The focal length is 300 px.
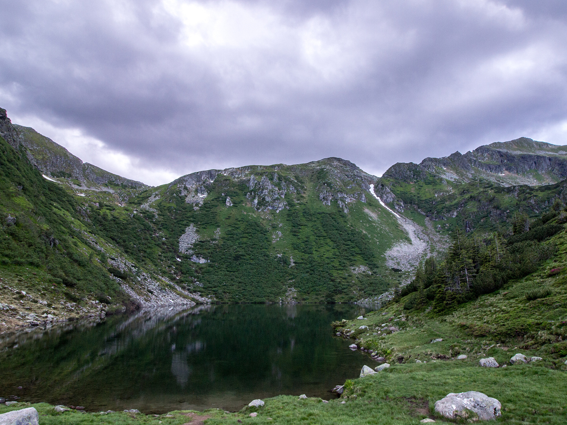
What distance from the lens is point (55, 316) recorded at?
5383 centimetres

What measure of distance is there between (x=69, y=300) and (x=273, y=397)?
194 feet

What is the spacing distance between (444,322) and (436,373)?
19640mm

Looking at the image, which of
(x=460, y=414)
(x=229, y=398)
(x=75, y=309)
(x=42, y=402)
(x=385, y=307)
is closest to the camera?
(x=460, y=414)

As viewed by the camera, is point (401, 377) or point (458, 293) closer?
point (401, 377)

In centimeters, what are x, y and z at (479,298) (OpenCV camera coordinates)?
(2704, 1199, 4142)

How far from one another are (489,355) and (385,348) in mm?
15259

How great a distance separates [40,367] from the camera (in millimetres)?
28538

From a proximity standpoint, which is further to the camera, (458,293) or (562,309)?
(458,293)

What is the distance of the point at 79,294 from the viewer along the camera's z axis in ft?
227

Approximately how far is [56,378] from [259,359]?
868 inches

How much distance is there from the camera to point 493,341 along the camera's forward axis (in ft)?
87.8

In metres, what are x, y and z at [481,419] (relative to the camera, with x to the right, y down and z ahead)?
(9.07, 9.54, 13.57)

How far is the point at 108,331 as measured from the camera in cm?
5112

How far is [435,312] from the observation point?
45.3 m

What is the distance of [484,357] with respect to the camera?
24.3 metres

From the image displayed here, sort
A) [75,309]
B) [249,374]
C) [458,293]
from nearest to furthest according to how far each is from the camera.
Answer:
[249,374]
[458,293]
[75,309]

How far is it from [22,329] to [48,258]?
30763 mm

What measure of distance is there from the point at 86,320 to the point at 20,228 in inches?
1170

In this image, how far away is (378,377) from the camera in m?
22.5

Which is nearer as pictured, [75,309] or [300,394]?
[300,394]

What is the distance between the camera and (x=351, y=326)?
2311 inches

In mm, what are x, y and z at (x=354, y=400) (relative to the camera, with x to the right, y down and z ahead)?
(4625, 12421, 19280)
